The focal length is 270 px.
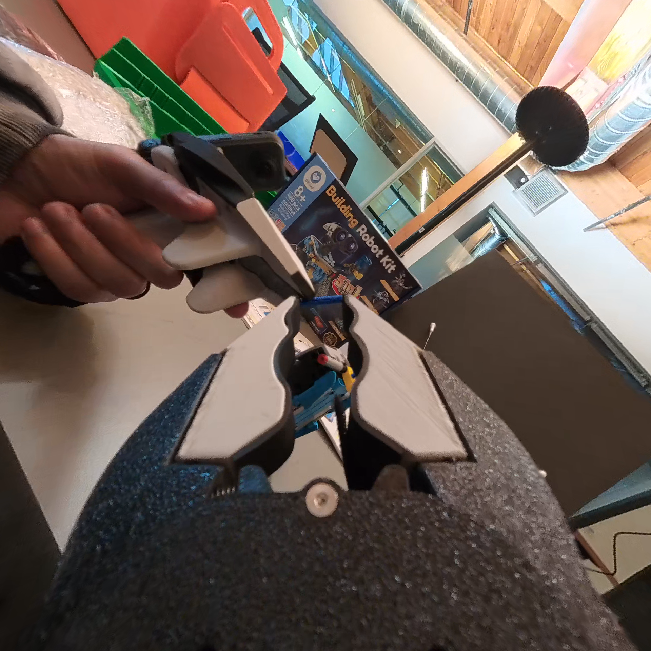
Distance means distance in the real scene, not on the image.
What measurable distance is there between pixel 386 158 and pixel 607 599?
4631 millimetres

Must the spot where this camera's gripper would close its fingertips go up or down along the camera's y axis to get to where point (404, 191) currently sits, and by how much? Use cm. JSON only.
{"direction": "up", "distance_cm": 202.3}

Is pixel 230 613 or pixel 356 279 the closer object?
pixel 230 613

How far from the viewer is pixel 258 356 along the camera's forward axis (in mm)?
93

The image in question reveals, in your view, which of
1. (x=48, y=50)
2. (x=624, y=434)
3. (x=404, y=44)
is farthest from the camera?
(x=404, y=44)

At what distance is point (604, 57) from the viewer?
1898mm

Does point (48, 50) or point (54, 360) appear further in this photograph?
point (48, 50)

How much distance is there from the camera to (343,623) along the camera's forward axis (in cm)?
3.8

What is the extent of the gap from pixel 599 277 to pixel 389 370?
14.641ft

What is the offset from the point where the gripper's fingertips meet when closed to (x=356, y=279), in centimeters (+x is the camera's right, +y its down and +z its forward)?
(6.0, -7.3, 37.5)

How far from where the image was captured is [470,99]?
3.37m

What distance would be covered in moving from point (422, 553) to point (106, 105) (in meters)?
0.50

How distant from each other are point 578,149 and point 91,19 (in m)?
1.83

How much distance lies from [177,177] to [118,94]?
1.090 feet

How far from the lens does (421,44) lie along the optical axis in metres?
3.48

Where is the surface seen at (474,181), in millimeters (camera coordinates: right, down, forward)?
(1303, -1262, 2394)

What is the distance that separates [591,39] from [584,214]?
1.93 meters

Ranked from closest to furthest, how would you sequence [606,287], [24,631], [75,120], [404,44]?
1. [24,631]
2. [75,120]
3. [606,287]
4. [404,44]

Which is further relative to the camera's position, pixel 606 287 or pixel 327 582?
pixel 606 287

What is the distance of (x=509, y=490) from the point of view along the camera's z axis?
0.185 feet

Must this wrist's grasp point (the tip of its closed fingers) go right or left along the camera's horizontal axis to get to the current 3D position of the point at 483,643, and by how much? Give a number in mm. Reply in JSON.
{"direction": "right", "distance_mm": 22}

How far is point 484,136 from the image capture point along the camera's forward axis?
10.996ft

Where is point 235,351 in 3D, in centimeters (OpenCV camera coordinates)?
(-3.1, 0.9, 9.5)

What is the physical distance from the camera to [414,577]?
0.138ft

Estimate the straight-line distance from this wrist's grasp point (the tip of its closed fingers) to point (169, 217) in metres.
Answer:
0.11

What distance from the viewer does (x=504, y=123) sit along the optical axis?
268.5cm

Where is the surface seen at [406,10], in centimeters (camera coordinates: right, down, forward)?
(83.6, -325.8, 282.3)
